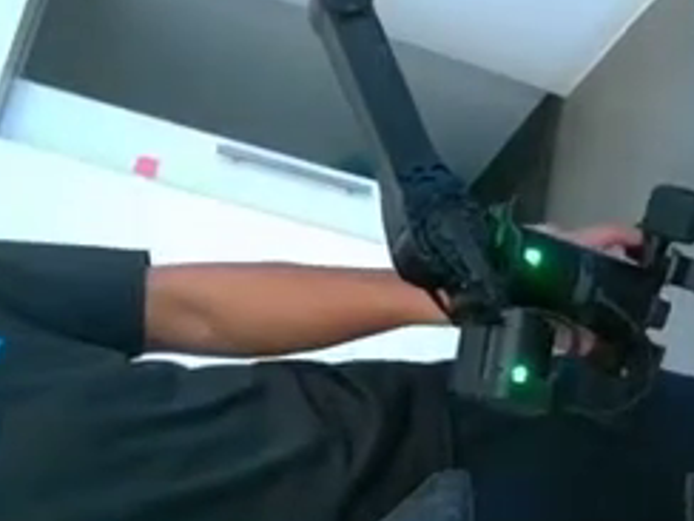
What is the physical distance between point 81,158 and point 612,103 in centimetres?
211.0

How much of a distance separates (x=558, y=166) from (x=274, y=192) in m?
1.432

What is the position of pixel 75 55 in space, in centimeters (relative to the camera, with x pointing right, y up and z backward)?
(-100.6, 76.8, -384.0)

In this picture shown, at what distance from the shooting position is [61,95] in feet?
12.280

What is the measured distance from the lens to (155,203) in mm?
3561

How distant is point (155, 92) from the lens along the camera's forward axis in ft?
12.625

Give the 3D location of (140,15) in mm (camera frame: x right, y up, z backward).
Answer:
(-775, 941, -3899)

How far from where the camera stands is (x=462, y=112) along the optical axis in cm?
460.7

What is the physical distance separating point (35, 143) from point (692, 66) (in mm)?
2399

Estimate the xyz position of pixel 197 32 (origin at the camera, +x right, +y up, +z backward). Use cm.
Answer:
(-56.4, 89.0, -392.1)

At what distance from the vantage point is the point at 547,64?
4125mm

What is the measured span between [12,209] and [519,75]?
2.195 meters

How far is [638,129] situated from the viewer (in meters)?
3.489

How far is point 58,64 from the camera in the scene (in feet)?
12.552

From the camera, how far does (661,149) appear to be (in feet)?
10.565

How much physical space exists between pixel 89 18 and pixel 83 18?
0.021m

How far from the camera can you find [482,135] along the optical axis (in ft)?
15.485
